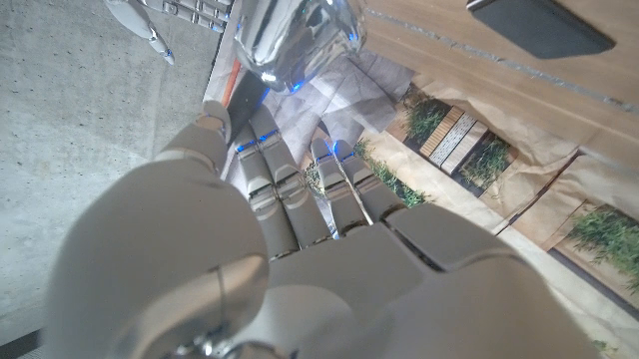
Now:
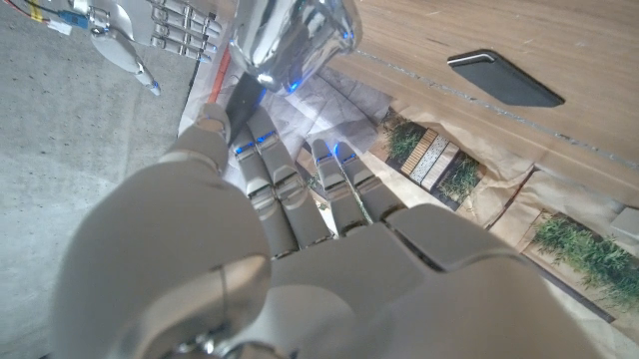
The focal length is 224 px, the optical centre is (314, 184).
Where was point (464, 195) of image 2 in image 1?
[490, 181]
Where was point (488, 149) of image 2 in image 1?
[523, 129]
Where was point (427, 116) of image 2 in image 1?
[453, 92]
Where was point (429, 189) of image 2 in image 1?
[450, 173]
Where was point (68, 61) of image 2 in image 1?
[100, 37]
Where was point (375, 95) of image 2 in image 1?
[396, 69]
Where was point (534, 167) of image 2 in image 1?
[579, 150]
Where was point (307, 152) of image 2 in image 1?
[322, 131]
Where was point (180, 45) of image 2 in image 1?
[192, 12]
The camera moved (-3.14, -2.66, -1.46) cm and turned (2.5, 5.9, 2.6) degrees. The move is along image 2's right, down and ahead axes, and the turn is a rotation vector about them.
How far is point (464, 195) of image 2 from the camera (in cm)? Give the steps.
Same point in image 1: (490, 181)
Lens distortion: small
Without the rotation = (490, 181) rotated by (-2.5, -5.9, -2.6) degrees = (455, 184)
Disparity in y = 184 - 195 = -11 px
Pixels from centre = 184 - 184 = 0 px
Depth = (focal length * move down - pixels from centre * move ahead) / disparity = (224 * (-2.66) - 0 * (-1.46)) / (-11) = (-595.84 - 0) / (-11) = -595.84 / (-11) = 54.2 cm
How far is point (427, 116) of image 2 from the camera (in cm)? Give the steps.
Same point in image 1: (453, 92)
Lens distortion: small, but non-square pixels can throw off triangulation
Estimated depth: about 56.7 cm
